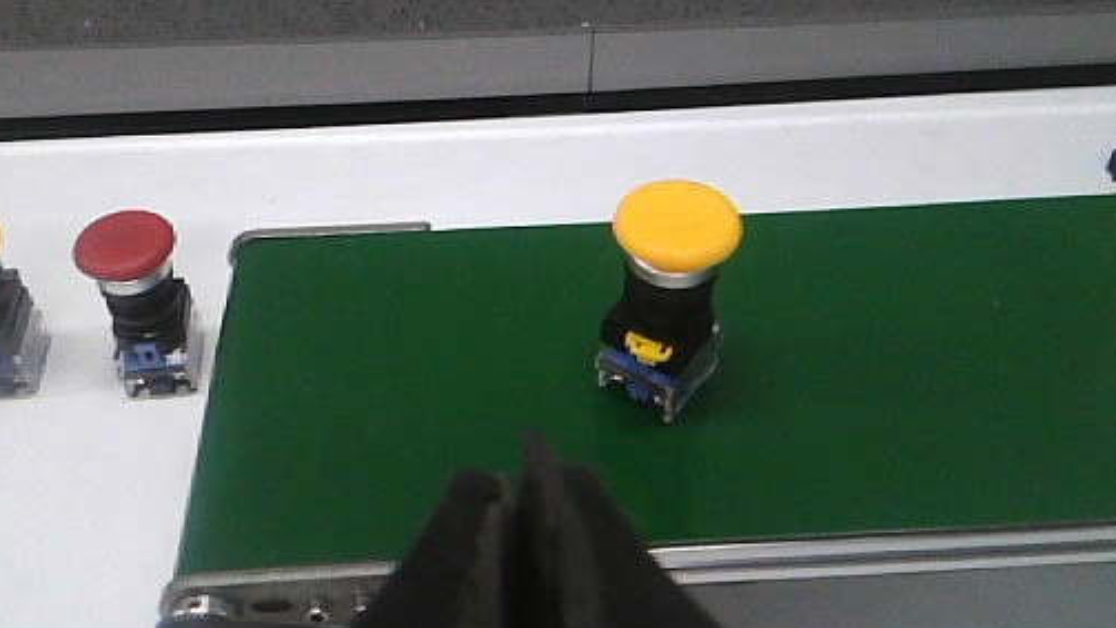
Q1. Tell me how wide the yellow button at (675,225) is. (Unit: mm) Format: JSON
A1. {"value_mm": 38}

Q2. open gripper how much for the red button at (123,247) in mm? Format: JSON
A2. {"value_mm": 37}

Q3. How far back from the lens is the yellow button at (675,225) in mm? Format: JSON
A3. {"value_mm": 325}

